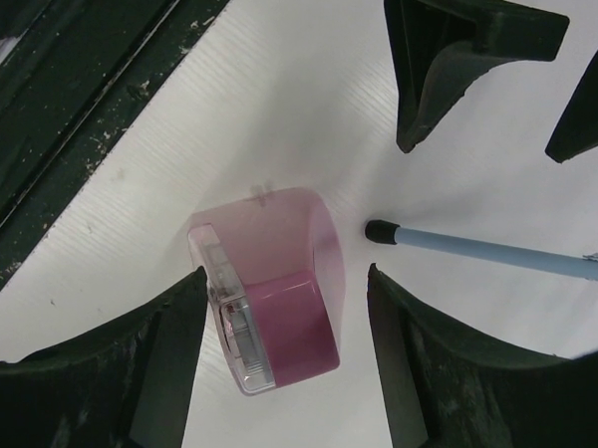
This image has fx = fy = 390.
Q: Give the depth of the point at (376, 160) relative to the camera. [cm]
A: approx. 33.6 cm
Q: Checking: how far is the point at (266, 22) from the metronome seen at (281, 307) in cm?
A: approx. 26.4 cm
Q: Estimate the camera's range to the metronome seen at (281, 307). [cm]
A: approx. 13.5 cm
